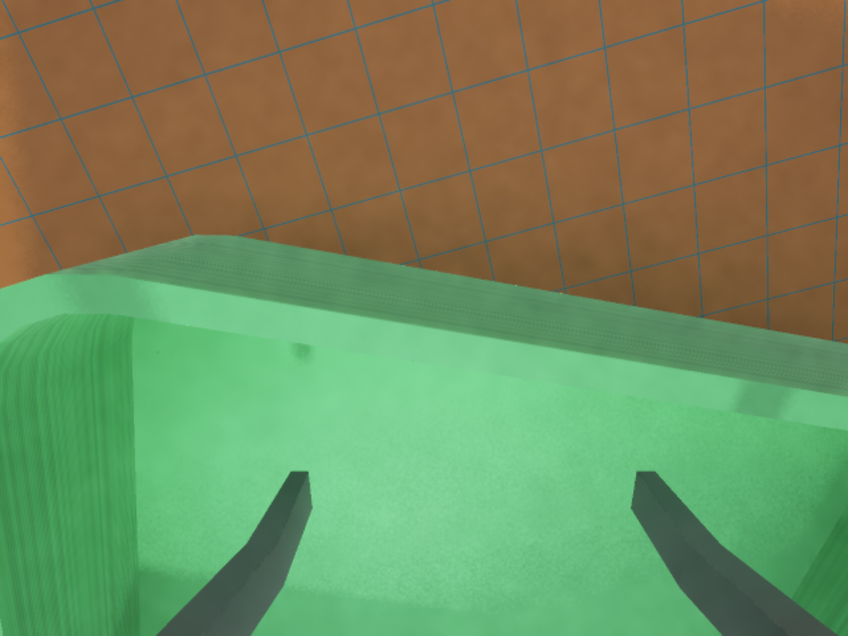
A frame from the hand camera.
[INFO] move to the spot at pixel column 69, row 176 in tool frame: 11.2 centimetres to the left, 8.4 centimetres up and 2.2 centimetres forward
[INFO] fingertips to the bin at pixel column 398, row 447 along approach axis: 2.4 centimetres
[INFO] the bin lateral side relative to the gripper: left
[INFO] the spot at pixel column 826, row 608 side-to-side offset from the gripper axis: 13.5 centimetres to the right
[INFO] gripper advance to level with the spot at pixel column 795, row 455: 3.0 centimetres
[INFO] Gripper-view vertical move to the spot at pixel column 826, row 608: down
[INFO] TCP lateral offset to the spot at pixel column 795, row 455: 11.6 centimetres to the right
